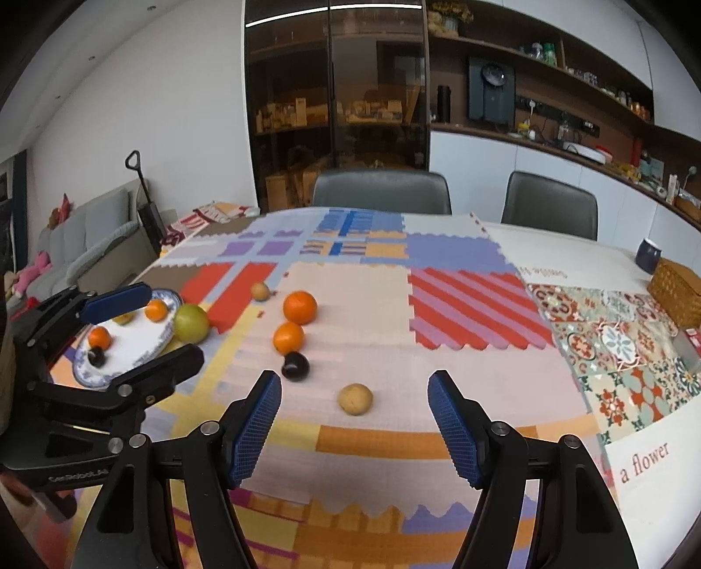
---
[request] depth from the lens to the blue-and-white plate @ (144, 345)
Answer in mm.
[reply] roughly 269mm
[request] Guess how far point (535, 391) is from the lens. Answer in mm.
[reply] roughly 214mm
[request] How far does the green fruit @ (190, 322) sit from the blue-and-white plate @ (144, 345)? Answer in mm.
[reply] roughly 93mm
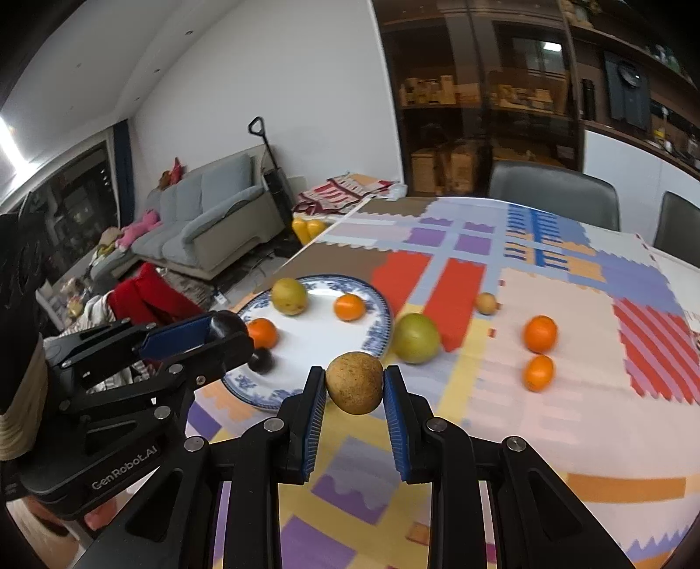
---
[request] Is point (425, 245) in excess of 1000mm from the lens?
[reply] no
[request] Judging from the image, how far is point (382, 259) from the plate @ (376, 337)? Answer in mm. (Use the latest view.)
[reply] roughly 180mm
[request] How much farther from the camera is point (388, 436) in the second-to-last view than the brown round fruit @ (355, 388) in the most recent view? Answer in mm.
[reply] 87mm
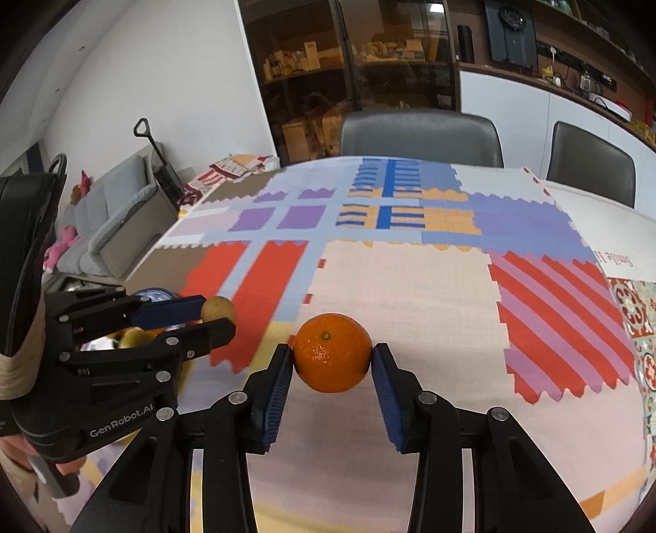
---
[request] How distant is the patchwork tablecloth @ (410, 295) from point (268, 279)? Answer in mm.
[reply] roughly 152mm
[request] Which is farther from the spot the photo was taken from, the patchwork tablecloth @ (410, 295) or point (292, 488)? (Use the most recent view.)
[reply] the patchwork tablecloth @ (410, 295)
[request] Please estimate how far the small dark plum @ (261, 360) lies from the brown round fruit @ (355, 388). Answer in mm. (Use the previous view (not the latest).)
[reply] roughly 189mm
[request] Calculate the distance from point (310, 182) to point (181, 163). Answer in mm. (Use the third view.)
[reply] roughly 1714mm
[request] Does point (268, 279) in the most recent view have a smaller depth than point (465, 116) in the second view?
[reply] yes
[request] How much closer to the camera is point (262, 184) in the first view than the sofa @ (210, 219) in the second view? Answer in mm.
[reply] 295mm
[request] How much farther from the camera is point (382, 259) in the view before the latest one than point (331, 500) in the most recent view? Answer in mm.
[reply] 306mm
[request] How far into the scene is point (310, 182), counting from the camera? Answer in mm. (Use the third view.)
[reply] roughly 442mm
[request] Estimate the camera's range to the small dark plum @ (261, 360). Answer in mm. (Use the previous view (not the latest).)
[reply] roughly 269mm
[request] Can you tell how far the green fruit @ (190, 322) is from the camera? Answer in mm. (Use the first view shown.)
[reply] roughly 264mm
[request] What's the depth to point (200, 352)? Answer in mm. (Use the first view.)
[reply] roughly 120mm
